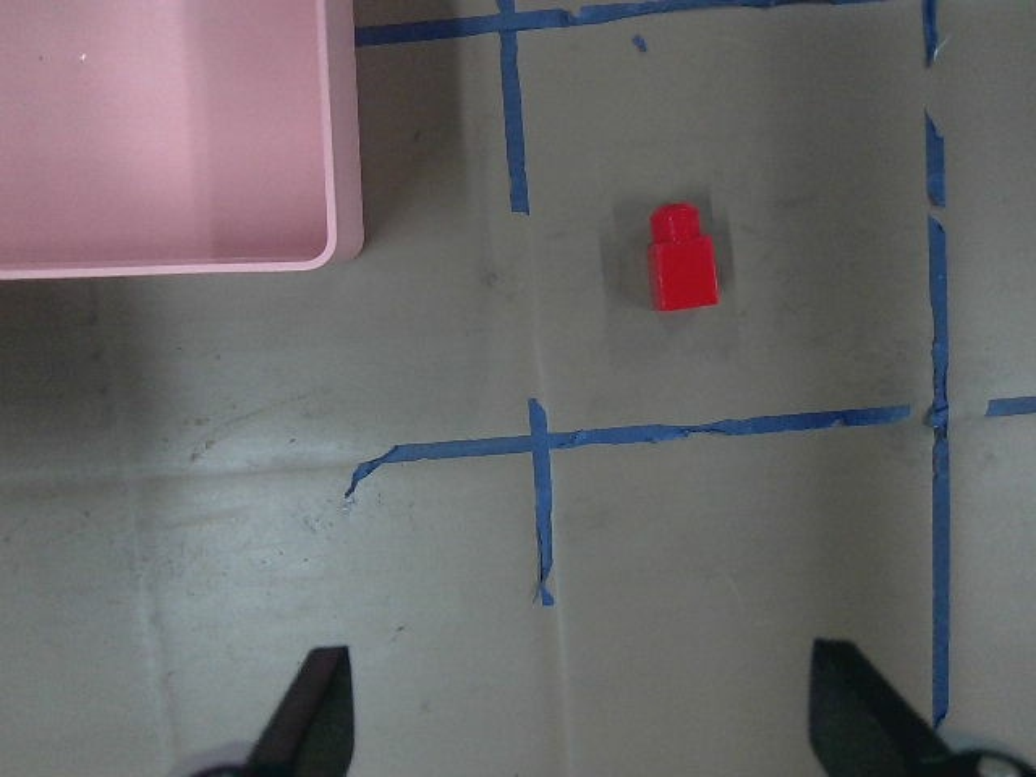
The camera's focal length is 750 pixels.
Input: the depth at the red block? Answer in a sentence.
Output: I'd estimate 404 mm.
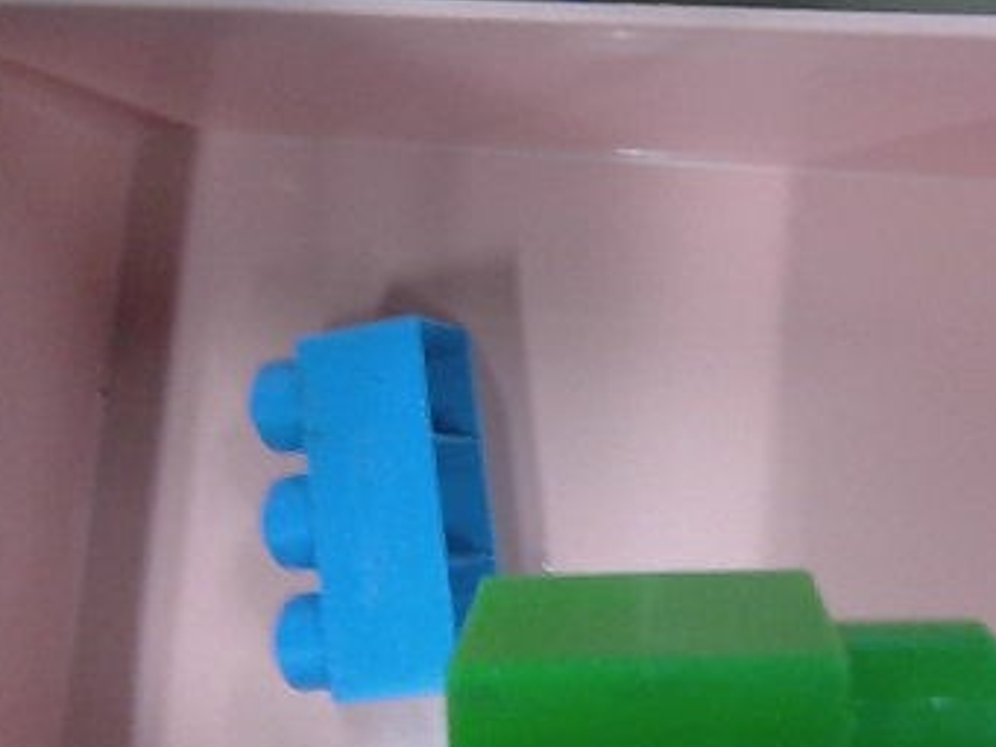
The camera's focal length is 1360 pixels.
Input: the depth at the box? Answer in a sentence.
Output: I'd estimate 348 mm.
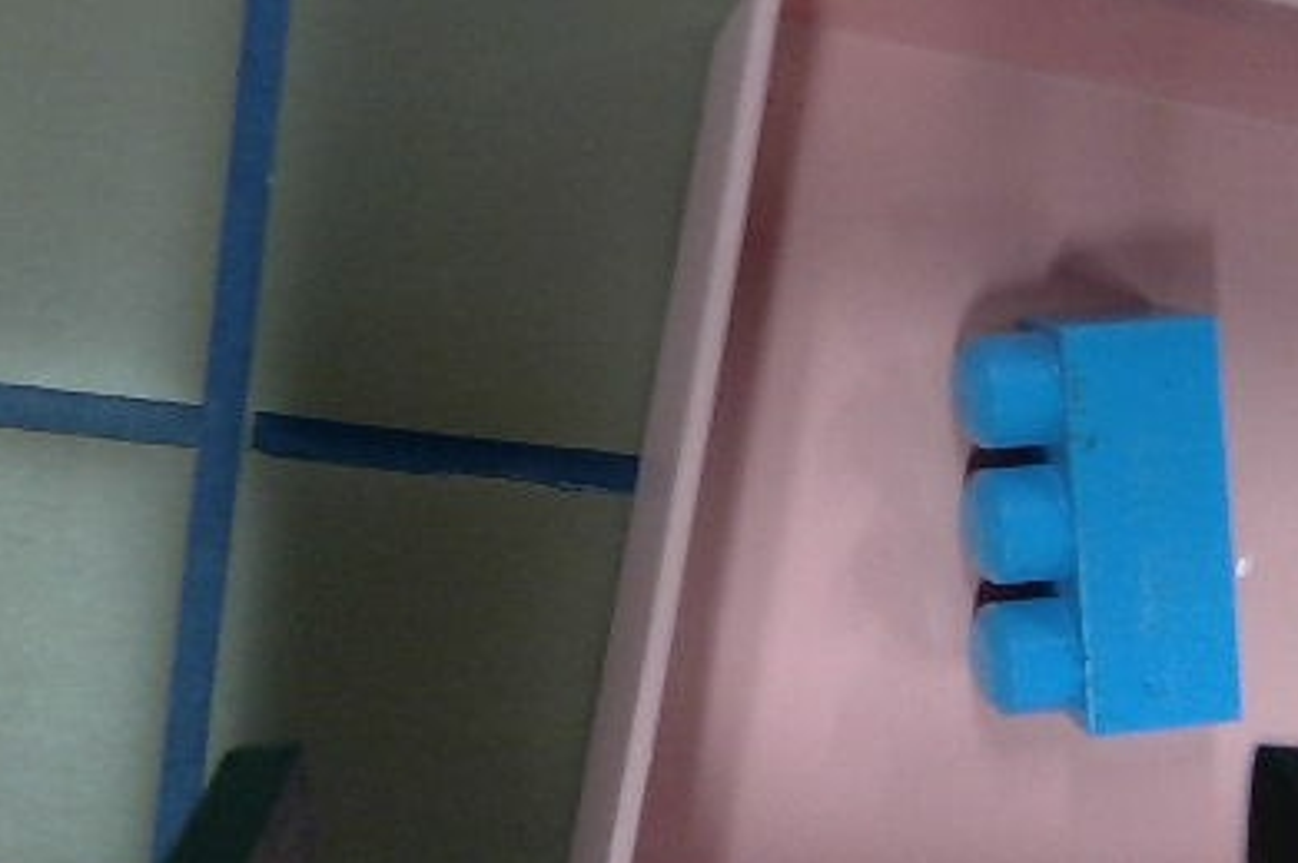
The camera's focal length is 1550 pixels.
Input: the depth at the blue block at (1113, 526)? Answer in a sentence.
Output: I'd estimate 362 mm.
